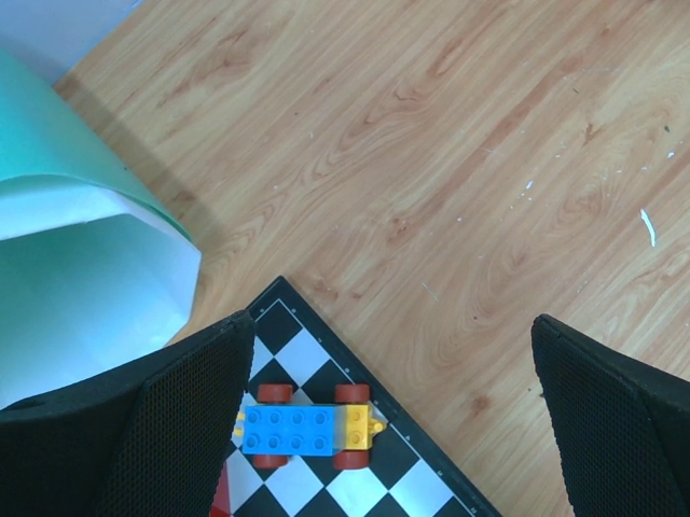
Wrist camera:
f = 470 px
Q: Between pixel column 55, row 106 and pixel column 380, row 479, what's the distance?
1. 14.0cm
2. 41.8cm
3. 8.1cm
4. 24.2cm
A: 2.
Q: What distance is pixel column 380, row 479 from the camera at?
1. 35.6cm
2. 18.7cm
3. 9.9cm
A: 1.
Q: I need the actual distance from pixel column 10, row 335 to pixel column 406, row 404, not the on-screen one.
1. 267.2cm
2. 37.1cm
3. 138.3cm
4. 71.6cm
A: 2.
